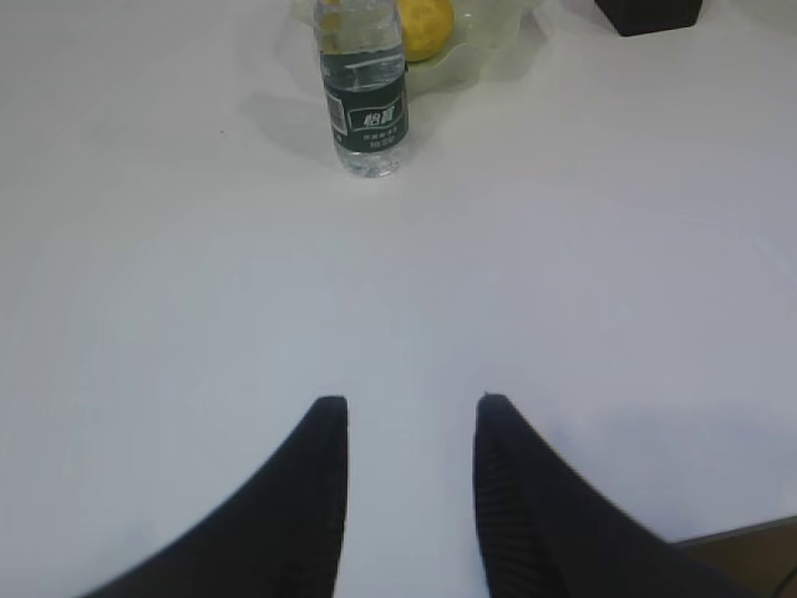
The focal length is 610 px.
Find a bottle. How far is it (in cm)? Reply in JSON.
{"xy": [358, 31], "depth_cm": 38.8}
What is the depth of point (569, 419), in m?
0.349
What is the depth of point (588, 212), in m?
0.445
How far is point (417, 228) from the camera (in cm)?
44.5
